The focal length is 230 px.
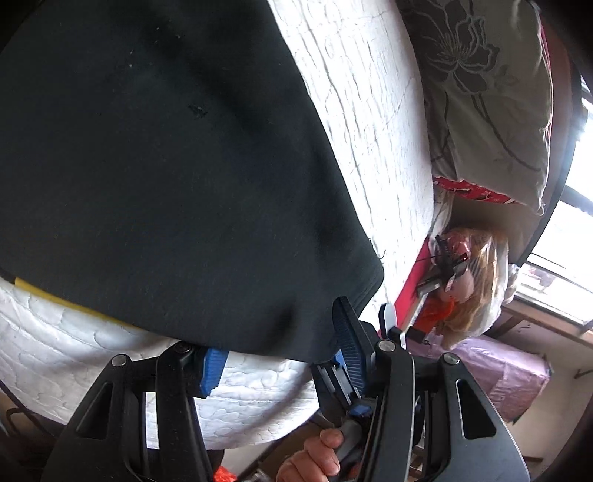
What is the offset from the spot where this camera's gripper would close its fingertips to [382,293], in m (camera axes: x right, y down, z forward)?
(0.146, 0.042, 0.189)

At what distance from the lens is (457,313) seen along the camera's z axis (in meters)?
0.72

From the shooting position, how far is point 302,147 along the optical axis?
0.353ft

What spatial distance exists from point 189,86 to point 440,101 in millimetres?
406

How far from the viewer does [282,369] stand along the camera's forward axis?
0.18 metres

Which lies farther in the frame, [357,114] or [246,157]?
[357,114]

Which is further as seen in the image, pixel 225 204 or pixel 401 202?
pixel 401 202

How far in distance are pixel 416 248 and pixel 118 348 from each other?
1.563ft

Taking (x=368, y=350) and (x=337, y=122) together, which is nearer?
(x=368, y=350)

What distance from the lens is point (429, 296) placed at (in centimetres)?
73.2

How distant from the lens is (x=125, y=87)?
0.05 meters

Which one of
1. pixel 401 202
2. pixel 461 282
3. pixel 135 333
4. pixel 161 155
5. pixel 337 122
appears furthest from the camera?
pixel 461 282

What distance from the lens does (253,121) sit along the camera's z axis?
86 mm

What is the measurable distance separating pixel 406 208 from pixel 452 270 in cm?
49.4

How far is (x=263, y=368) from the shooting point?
163mm

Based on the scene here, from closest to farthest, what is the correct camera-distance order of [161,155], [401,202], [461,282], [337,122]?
1. [161,155]
2. [337,122]
3. [401,202]
4. [461,282]

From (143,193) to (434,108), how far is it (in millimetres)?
442

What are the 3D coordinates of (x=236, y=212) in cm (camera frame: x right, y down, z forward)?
(-2.1, -1.3, 9.4)

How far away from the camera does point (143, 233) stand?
6.8 centimetres

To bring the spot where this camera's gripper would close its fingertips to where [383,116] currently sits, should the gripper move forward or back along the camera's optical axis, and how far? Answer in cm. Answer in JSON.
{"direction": "forward", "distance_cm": 4.4}

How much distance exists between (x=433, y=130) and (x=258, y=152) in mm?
408

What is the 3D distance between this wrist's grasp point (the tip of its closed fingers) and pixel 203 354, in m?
0.06

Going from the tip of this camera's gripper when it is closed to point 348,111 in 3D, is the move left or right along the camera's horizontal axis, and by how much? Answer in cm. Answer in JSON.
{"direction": "right", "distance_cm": 4.4}

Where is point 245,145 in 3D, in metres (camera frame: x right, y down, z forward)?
(-0.017, -0.041, 0.088)

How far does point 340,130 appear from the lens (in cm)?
13.9

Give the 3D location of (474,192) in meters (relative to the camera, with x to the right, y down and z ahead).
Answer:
(0.497, -0.133, 0.442)

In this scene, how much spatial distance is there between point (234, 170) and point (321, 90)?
0.08 meters
